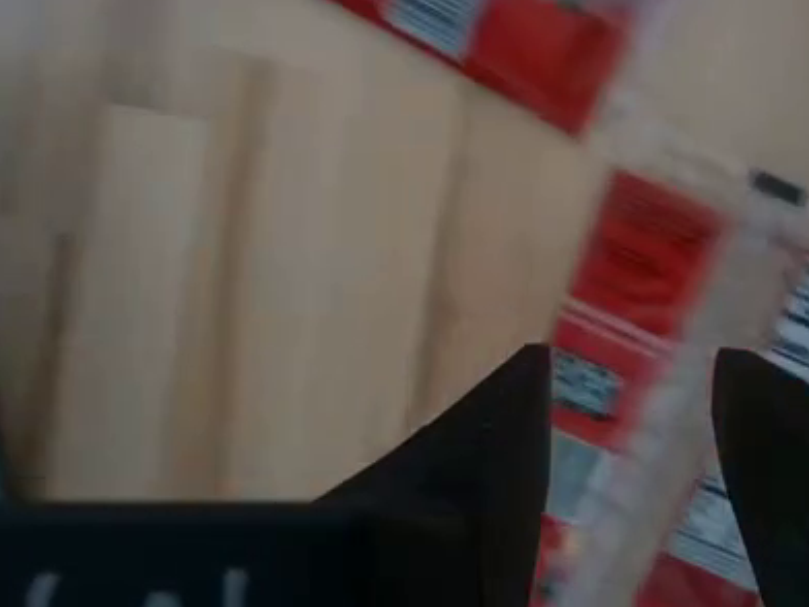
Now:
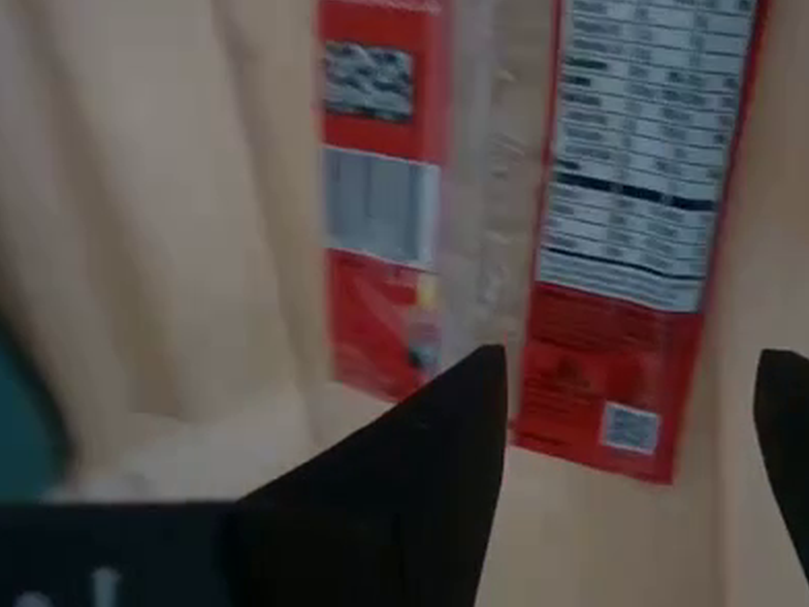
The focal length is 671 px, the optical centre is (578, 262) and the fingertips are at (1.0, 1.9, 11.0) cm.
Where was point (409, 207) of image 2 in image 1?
[583, 479]
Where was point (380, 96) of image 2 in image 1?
[588, 397]
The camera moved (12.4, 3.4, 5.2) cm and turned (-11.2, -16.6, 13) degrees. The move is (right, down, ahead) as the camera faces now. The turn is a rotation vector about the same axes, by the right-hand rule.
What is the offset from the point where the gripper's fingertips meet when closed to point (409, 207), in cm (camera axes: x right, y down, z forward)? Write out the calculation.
Match in image 1: (583, 479)
Lens distortion: small
Corrected for the turn = (583, 479) rotated by (11.2, 16.6, -13) degrees = (813, 320)
Disparity in x = 813 - 409 = 404 px
Pixels from centre = 813 - 578 = 235 px
Depth = (focal length * move right - pixels from centre * move ahead) / disparity = (671 * 12.4 - 235 * 5.2) / 404 = (8320.4 - 1222) / 404 = 7098.4 / 404 = 17.6 cm
Right of the camera = (x - centre x) * depth / focal length = (409 - 578) * 17.6 / 671 = -4.4 cm
Down from the camera = (y - centre y) * depth / focal length = (207 - 262) * 17.6 / 671 = -1.4 cm
Offset = (right, down, depth) - fingertips = (-4.4, -1.4, 17.6) - (1.0, 1.9, 11.0) = (-5.4, -3.3, 6.6) cm
Is that point where the fingertips would close? no
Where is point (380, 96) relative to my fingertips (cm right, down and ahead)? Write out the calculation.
Match in image 1: (588, 397)
Lens distortion: small
Corrected for the turn = (588, 397) rotated by (11.2, 16.6, -13) degrees = (802, 239)
Disparity in x = 802 - 380 = 422 px
Pixels from centre = 802 - 578 = 224 px
Depth = (focal length * move right - pixels from centre * move ahead) / disparity = (671 * 12.4 - 224 * 5.2) / 422 = (8320.4 - 1164.8) / 422 = 7155.6 / 422 = 17.0 cm
Right of the camera = (x - centre x) * depth / focal length = (380 - 578) * 17.0 / 671 = -5.0 cm
Down from the camera = (y - centre y) * depth / focal length = (96 - 262) * 17.0 / 671 = -4.2 cm
Offset = (right, down, depth) - fingertips = (-5.0, -4.2, 17.0) - (1.0, 1.9, 11.0) = (-6.0, -6.1, 6.0) cm
Is that point where the fingertips would close? no
